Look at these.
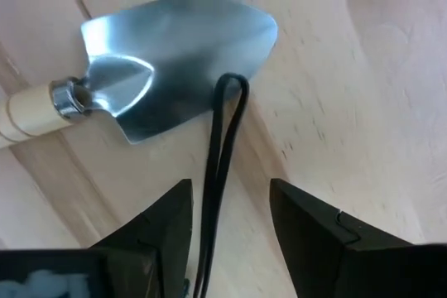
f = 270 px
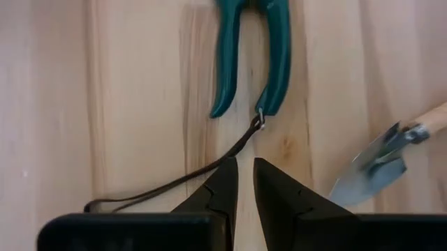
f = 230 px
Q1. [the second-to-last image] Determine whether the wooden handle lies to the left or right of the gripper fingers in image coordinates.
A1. left

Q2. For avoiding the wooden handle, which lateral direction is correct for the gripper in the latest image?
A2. left

